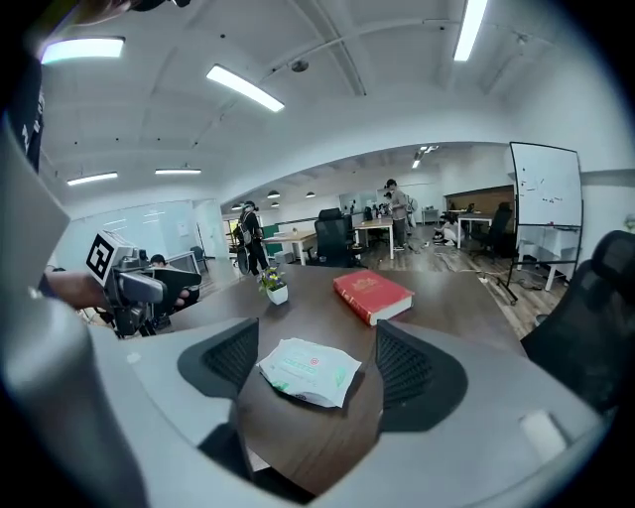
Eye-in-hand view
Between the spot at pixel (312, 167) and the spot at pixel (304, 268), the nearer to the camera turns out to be the spot at pixel (304, 268).
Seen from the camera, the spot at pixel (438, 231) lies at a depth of 11.5 feet.
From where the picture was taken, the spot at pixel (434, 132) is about 6.0 feet away.
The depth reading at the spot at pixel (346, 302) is 1.7 feet.
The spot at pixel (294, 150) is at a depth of 10.3 feet.
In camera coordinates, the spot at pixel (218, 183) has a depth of 15.6 feet.
